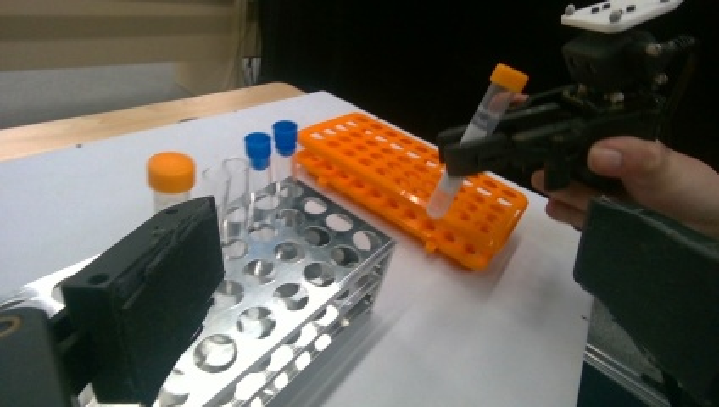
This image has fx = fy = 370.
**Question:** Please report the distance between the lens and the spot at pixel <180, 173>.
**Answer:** roughly 17cm

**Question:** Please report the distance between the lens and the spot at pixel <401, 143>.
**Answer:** roughly 44cm

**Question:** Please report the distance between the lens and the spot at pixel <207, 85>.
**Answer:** roughly 194cm

